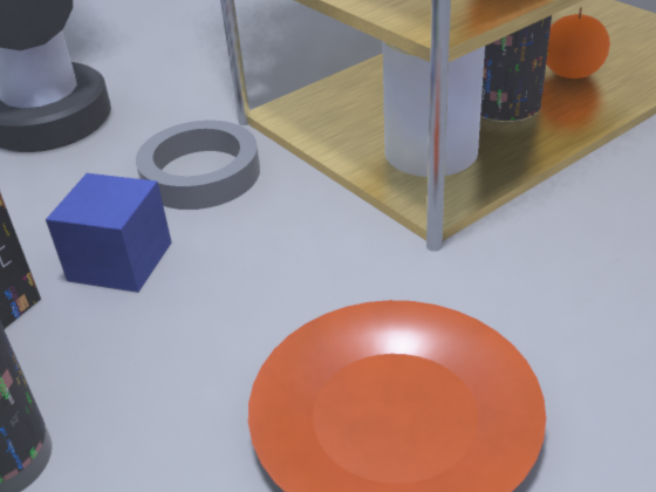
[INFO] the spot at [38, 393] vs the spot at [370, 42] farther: The spot at [370, 42].
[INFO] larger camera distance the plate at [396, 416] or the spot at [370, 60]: The spot at [370, 60].
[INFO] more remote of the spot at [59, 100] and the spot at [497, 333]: The spot at [59, 100].
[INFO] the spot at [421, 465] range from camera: 0.469 m.
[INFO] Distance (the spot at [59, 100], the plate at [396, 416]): 0.473 m.
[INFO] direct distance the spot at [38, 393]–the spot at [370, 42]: 0.548 m.
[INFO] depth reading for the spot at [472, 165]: 0.693 m.
